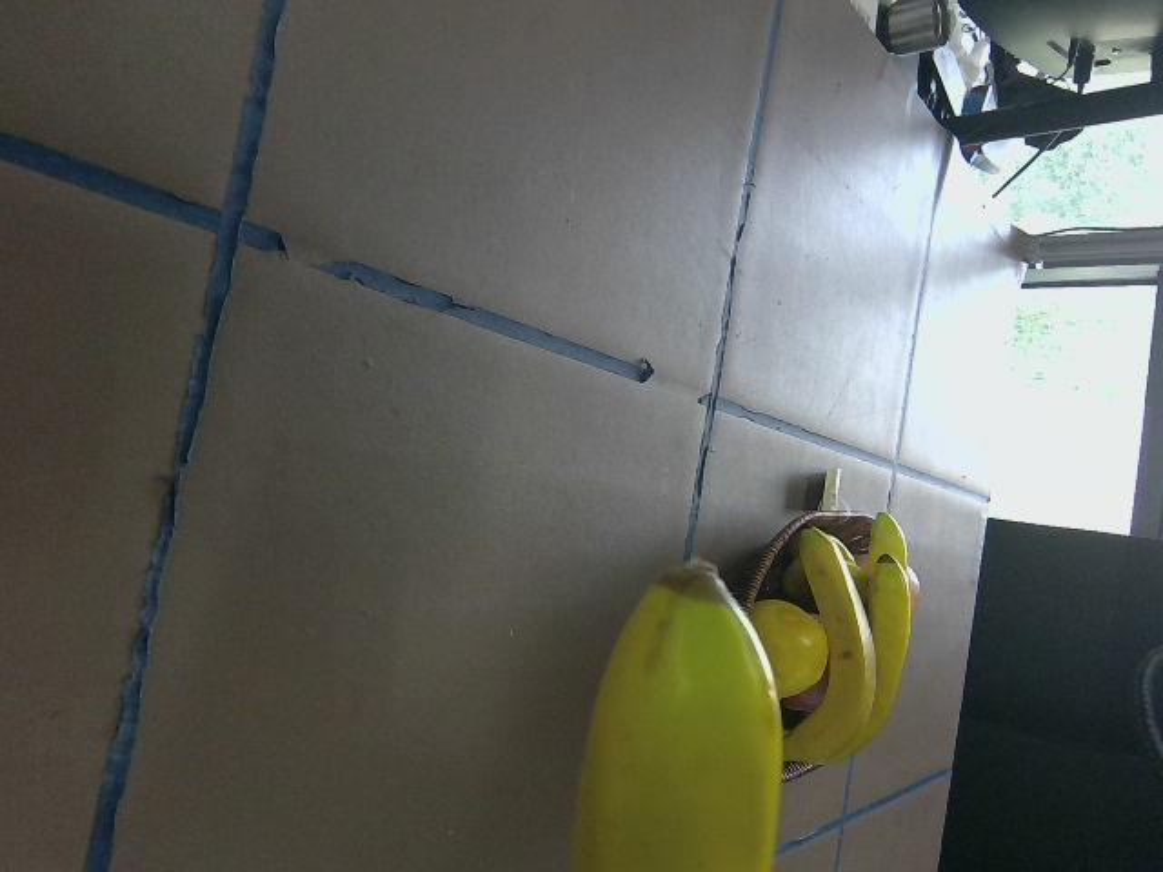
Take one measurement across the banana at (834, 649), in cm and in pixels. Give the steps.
Real span ≈ 16.4 cm
Edges: (826, 761), (842, 553)
Span in pixels = sqrt((842 - 826)^2 + (761 - 553)^2) = 209 px
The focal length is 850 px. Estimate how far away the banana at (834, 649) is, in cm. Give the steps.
Depth = focal length * real span / span in pixels = 850 * 16.4 / 209 = 66.7 cm
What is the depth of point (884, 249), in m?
0.887
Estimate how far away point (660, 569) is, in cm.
62.2
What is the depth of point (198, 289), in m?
0.349
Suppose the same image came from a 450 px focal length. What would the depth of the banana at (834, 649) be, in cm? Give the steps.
Depth = focal length * real span / span in pixels = 450 * 16.4 / 209 = 35.3 cm
